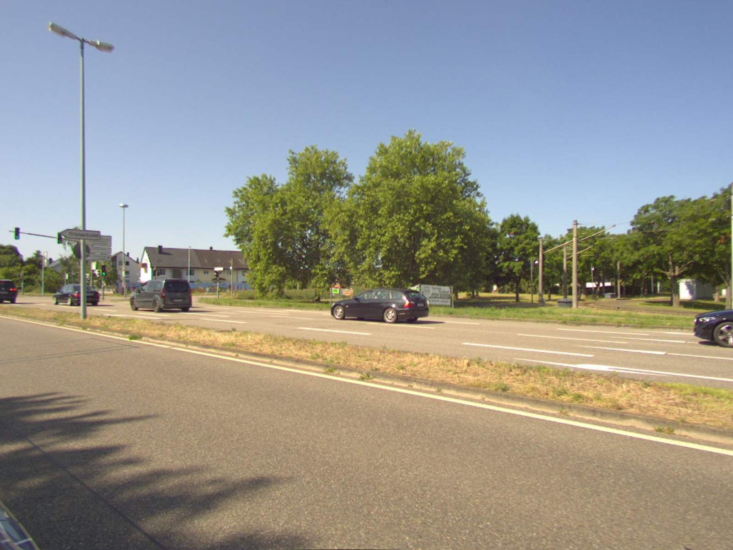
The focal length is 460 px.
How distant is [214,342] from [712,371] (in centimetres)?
944

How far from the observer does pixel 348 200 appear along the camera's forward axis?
41.2 meters

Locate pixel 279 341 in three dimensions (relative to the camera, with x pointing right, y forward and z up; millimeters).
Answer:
(-1941, 10104, -1432)

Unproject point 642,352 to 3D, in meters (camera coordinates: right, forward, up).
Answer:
(6.13, 10.44, -1.67)

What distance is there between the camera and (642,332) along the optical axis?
16267mm

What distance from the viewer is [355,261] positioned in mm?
41726

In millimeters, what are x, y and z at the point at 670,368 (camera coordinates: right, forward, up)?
(5193, 8031, -1549)

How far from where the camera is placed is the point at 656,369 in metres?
7.80

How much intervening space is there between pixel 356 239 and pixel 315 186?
36.1 ft

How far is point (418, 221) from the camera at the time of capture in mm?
35460

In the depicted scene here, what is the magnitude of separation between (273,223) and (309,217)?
3.89 meters

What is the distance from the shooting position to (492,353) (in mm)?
9585

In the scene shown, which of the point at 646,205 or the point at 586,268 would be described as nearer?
the point at 646,205

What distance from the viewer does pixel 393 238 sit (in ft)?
118

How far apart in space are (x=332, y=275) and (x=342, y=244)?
595 centimetres

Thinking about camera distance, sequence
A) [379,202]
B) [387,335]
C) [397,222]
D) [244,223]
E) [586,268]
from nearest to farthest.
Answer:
1. [387,335]
2. [397,222]
3. [379,202]
4. [244,223]
5. [586,268]

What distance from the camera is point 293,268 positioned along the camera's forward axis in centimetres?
4623

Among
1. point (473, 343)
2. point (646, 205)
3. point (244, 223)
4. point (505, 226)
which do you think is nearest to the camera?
point (473, 343)

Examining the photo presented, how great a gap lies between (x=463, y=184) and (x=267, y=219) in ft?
58.6

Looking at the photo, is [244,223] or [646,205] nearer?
[646,205]

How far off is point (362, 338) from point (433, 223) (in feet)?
85.2

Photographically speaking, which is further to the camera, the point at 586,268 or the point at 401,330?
the point at 586,268

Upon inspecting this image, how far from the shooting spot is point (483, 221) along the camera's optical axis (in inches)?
1428
